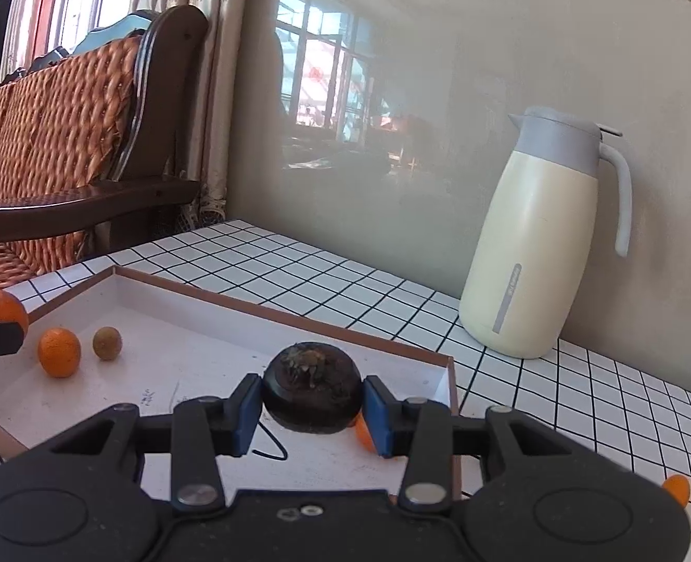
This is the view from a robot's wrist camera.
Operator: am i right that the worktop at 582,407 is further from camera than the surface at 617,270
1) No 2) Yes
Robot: 1)
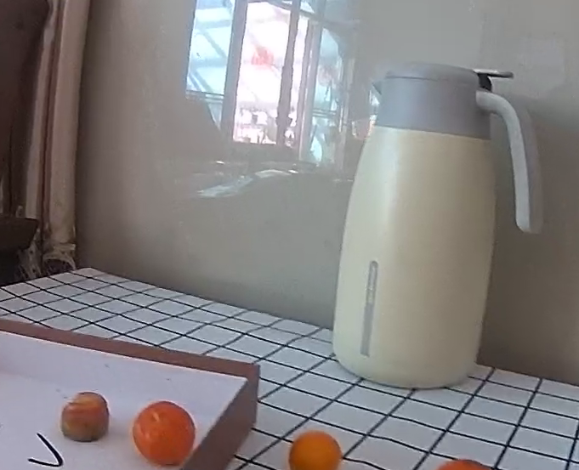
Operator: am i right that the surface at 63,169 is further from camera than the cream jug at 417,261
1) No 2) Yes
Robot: 2)
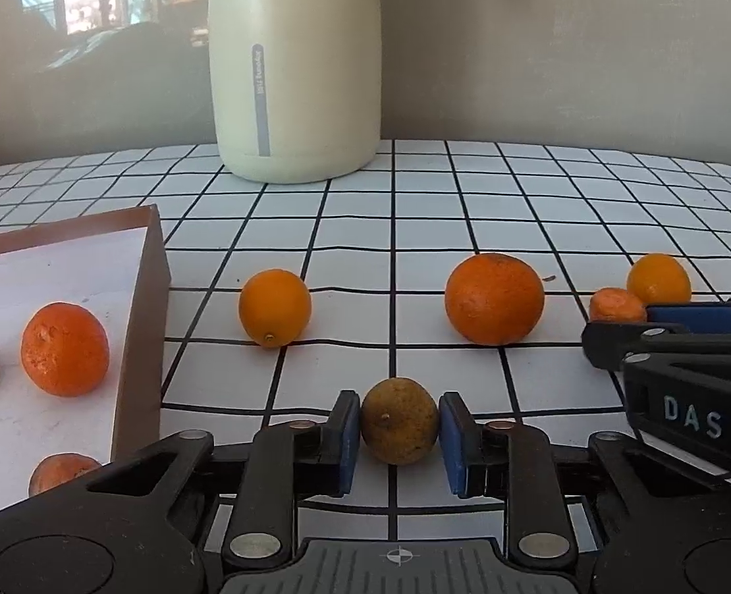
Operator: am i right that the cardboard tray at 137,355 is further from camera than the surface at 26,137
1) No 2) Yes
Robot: 1)
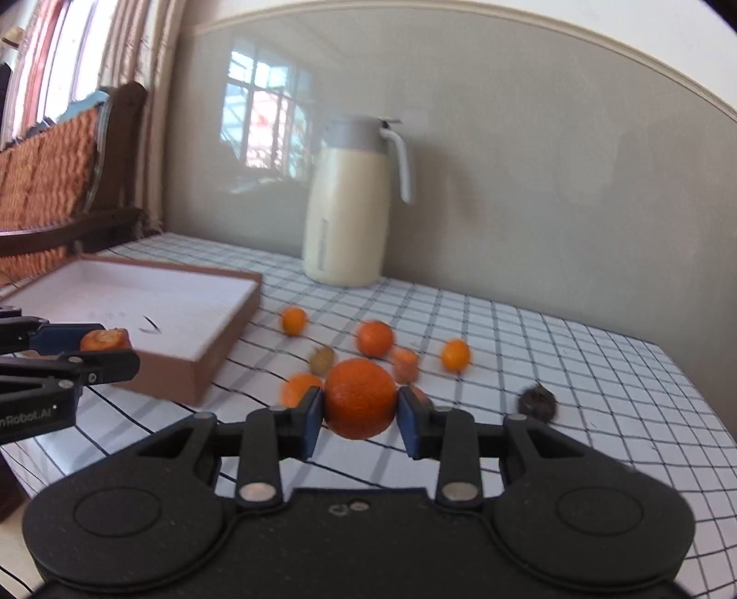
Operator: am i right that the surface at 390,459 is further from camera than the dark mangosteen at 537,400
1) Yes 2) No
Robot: 2)
